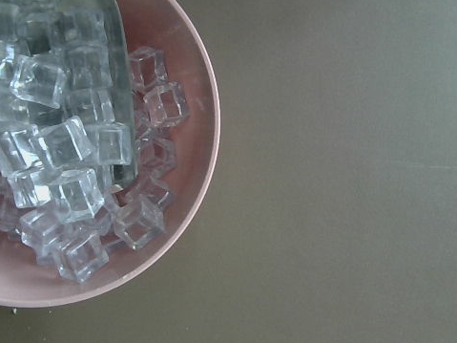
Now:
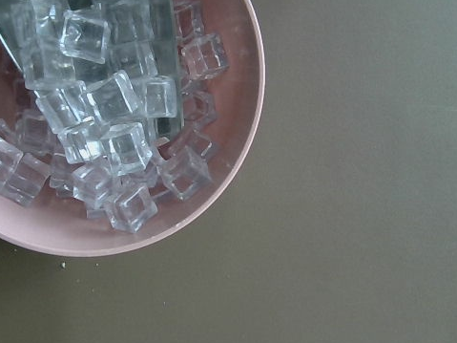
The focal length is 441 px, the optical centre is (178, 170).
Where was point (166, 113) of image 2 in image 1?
[121, 160]
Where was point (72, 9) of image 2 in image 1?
[32, 53]
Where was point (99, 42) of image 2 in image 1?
[52, 87]
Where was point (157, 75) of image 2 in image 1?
[114, 121]
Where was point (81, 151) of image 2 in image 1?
[30, 196]
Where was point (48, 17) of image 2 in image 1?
[4, 60]
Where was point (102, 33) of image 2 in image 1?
[55, 79]
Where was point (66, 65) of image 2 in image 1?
[20, 108]
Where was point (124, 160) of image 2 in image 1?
[74, 207]
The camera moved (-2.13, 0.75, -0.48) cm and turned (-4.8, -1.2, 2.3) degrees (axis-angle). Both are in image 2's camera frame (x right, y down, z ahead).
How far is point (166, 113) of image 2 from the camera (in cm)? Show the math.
Same point in image 1: (121, 160)
Lens distortion: small
Corrected for the turn = (121, 160) rotated by (4.8, 1.2, -2.3) degrees = (129, 125)
Disparity in x = 129 - 166 = -37 px
Pixels from centre = 129 - 178 = -49 px
Depth = (focal length · move right - pixels from centre · move ahead) / disparity = (441 · (-2.13) - (-49) · (-0.48)) / (-37) = (-939.33 - 23.52) / (-37) = -962.85 / (-37) = 26.0 cm
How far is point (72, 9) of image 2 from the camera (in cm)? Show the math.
Same point in image 1: (32, 53)
Lens distortion: small
Corrected for the turn = (32, 53) rotated by (4.8, 1.2, -2.3) degrees = (33, 19)
Disparity in x = 33 - 72 = -39 px
Pixels from centre = 33 - 178 = -145 px
Depth = (focal length · move right - pixels from centre · move ahead) / disparity = (441 · (-2.13) - (-145) · (-0.48)) / (-39) = (-939.33 - 69.6) / (-39) = -1008.93 / (-39) = 25.9 cm
